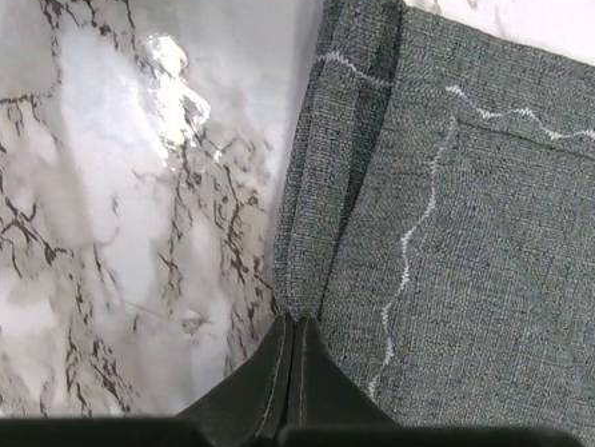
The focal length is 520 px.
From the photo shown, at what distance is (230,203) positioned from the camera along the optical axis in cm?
15.0

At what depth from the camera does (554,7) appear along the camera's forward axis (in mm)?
160

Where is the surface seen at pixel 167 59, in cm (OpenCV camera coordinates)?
(-3.5, -4.4, 14.6)

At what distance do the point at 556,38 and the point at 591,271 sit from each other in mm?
73

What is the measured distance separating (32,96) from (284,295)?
0.280 ft

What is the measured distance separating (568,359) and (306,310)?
0.087 meters

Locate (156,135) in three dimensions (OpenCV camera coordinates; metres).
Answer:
(-0.038, -0.024, 0.147)

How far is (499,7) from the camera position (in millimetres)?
157

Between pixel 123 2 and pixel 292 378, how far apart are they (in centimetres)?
10.9

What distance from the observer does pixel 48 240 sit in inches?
5.69

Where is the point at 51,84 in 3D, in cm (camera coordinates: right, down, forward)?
(-6.5, -3.6, 14.3)

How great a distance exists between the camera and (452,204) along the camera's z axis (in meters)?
0.153

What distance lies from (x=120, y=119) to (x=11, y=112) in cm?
2.7

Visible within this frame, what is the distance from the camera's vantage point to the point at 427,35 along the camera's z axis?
151 mm

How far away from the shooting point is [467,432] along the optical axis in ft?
0.103

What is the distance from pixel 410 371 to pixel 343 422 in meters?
0.084

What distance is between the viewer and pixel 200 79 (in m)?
0.148

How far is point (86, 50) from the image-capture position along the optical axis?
143 mm
